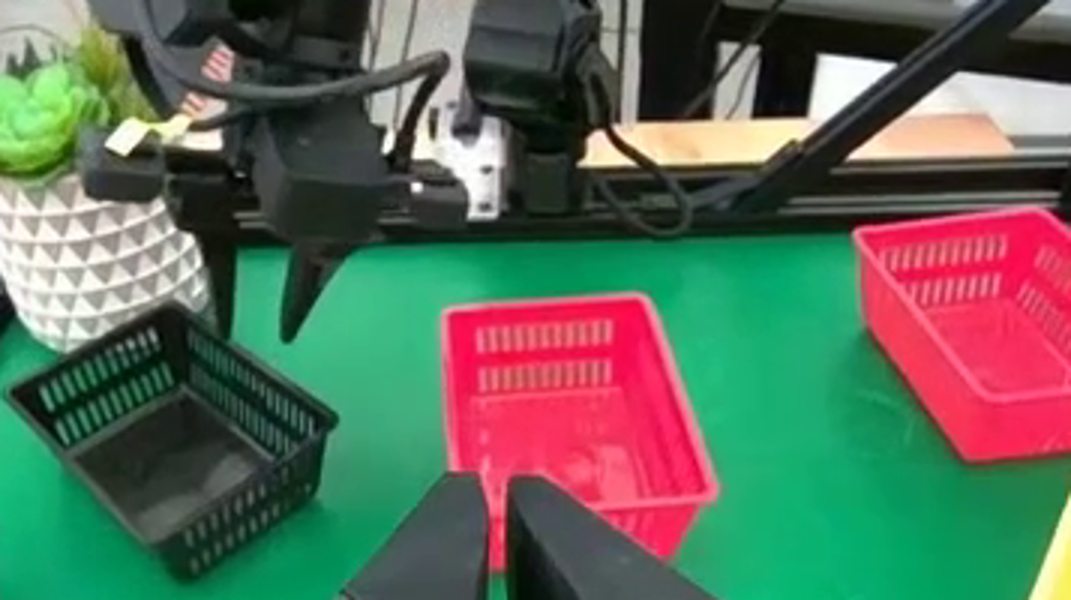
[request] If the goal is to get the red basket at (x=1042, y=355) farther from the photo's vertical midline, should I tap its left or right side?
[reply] Left.
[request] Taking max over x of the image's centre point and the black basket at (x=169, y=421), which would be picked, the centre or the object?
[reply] The centre.
